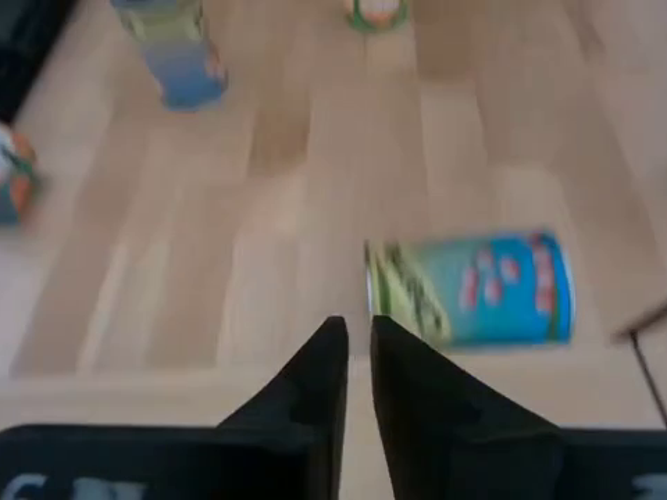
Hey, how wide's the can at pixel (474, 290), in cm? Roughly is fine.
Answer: 6
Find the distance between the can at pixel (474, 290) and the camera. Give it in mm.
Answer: 219
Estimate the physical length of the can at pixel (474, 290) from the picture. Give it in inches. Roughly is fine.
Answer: 4
